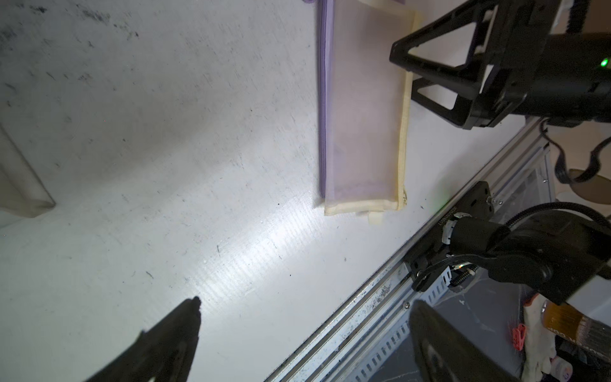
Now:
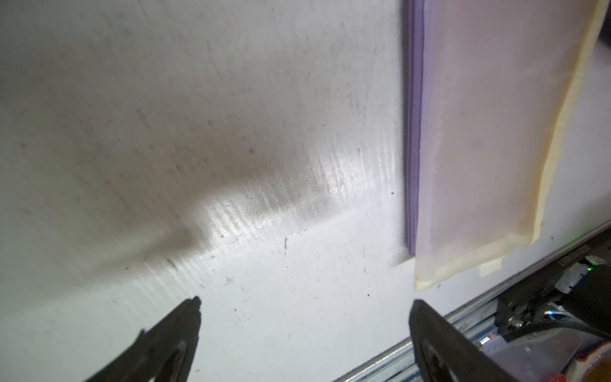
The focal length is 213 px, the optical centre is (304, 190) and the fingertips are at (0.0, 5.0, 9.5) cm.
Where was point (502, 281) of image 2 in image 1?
[400, 246]
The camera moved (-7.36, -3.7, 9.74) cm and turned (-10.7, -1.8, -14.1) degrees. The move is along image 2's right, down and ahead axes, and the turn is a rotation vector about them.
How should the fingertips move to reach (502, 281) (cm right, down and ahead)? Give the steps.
In image 1: (400, 246)
Lens distortion: small
Corrected for the turn = (400, 246) rotated by (10.7, 1.8, 14.1) degrees = (393, 228)
Parallax in x = 393 - 502 = -109 px
Pixels from centre = 393 - 304 = 89 px
Depth = (focal length · move right - pixels from centre · move ahead) / parallax = (213 · (-7.36) - 89 · 9.74) / (-109) = (-1567.68 - 866.86) / (-109) = -2434.54 / (-109) = 22.3 cm
Right of the camera ≈ 20.7 cm
Down from the camera ≈ 9.0 cm
Offset = (right, down, depth) - fingertips = (20.7, 9.0, 22.3) - (0.0, 5.0, 9.5) = (20.7, 4.0, 12.8) cm
Is that point where the fingertips would close? no
